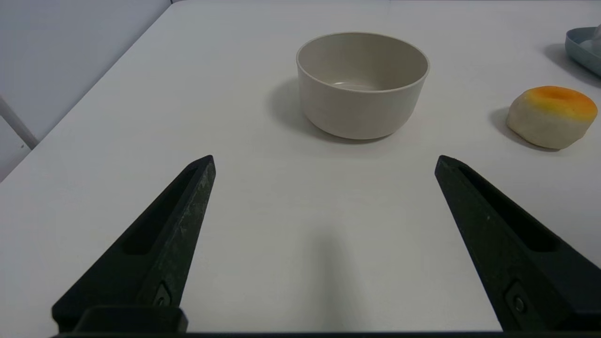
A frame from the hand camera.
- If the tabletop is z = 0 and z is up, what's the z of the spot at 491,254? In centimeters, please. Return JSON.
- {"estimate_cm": 10}
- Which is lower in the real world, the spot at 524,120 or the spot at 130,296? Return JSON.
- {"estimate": "spot at 524,120"}
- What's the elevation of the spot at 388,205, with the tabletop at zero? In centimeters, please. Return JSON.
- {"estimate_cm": 0}
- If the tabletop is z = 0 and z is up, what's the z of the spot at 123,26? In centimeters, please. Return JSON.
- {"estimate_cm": 2}
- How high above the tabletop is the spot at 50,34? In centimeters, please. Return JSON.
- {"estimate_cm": 6}
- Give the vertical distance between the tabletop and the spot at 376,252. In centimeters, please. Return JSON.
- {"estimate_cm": 0}
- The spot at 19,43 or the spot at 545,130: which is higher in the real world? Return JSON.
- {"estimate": "spot at 19,43"}
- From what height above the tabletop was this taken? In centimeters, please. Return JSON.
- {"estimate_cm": 18}
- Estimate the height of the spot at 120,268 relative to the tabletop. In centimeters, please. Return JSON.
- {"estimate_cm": 11}
